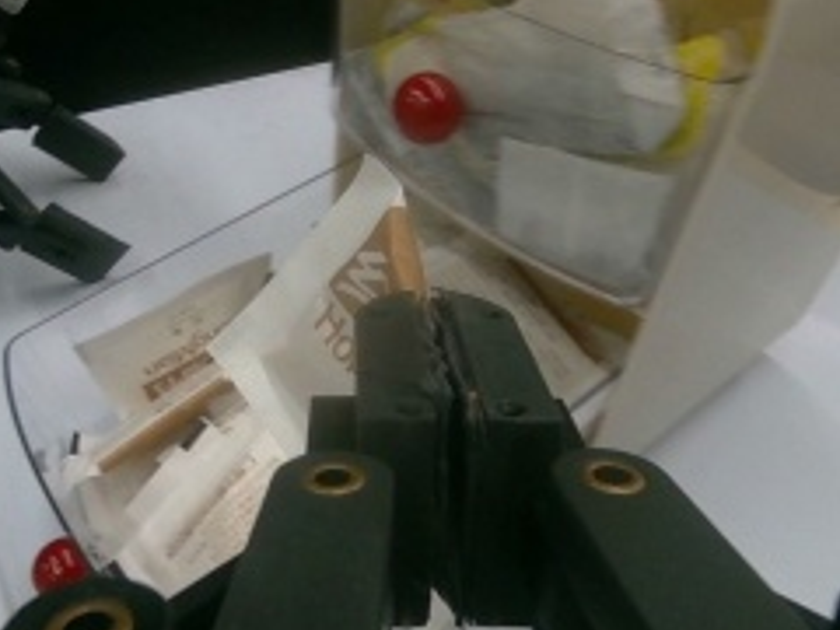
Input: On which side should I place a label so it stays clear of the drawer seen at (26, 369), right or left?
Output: right
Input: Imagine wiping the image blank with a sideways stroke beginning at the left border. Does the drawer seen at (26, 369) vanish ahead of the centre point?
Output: yes
